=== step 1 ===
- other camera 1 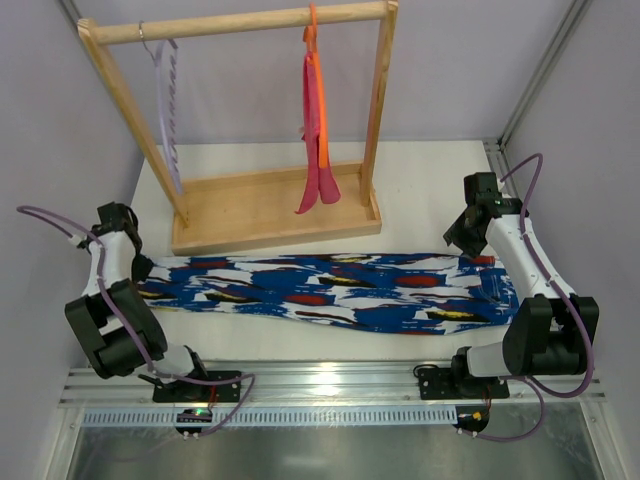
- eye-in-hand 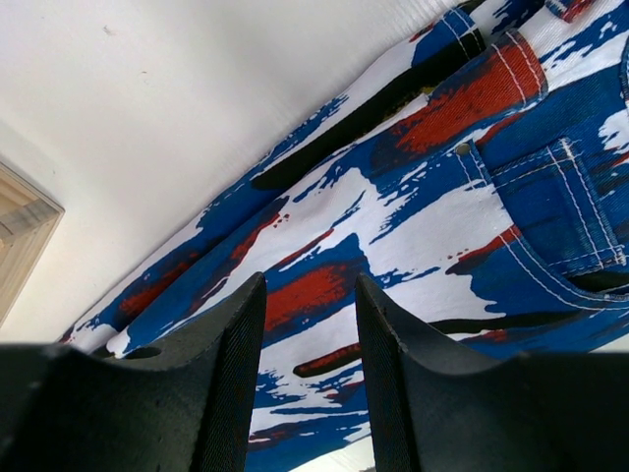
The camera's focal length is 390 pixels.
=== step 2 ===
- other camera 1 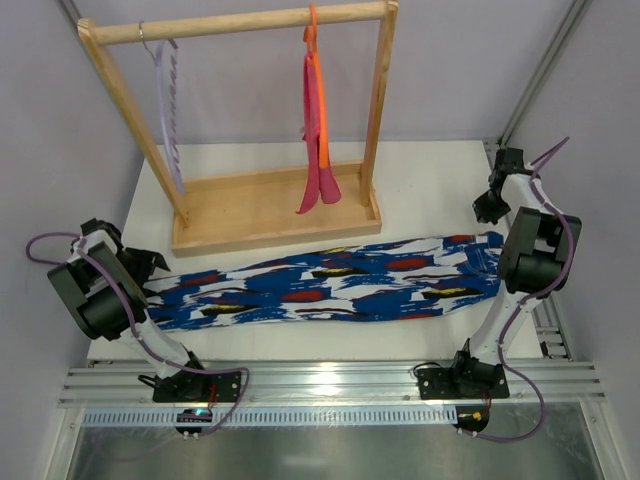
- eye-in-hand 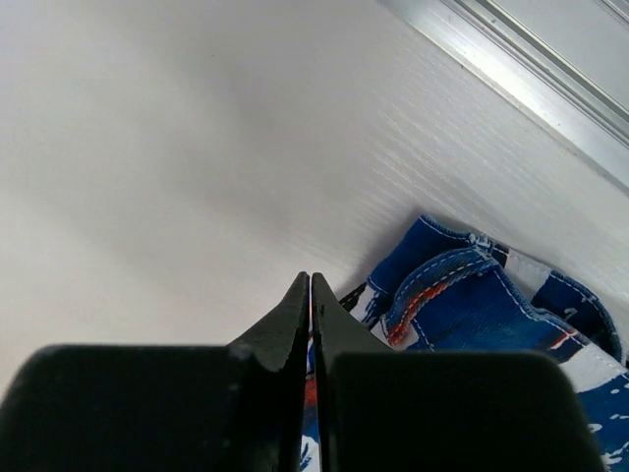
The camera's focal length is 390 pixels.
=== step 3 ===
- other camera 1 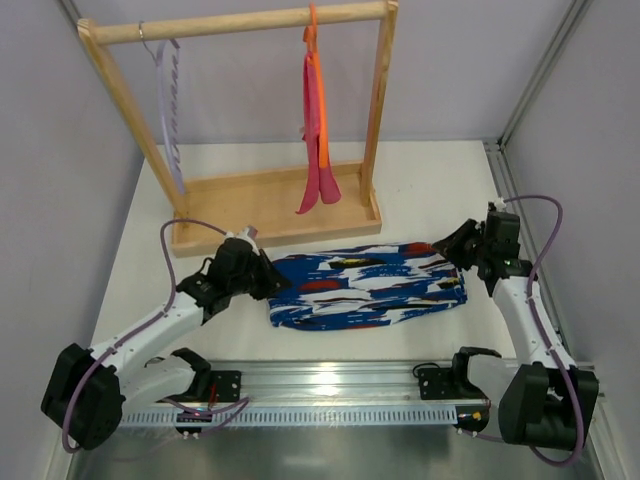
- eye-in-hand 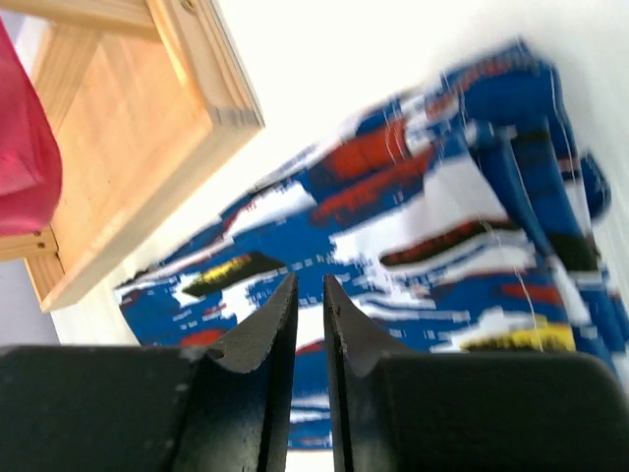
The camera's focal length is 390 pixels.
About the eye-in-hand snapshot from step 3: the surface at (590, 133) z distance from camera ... 17.9 centimetres
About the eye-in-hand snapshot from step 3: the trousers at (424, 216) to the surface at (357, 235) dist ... 4.7 centimetres
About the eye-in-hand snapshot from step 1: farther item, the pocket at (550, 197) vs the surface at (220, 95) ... the surface at (220, 95)
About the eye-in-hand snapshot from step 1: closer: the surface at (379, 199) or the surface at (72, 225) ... the surface at (379, 199)
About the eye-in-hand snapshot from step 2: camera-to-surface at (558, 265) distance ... 17.7 centimetres
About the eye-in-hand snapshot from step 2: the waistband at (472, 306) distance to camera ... 15.0 centimetres
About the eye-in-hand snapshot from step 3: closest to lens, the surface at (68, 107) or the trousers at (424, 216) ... the trousers at (424, 216)
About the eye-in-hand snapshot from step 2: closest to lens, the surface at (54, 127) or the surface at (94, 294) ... the surface at (54, 127)
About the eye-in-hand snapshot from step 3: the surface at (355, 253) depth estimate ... 24.0 centimetres
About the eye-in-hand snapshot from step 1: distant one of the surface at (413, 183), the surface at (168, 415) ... the surface at (413, 183)
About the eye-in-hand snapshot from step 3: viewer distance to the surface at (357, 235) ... 23.4 centimetres
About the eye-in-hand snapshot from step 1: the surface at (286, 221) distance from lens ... 22.2 centimetres
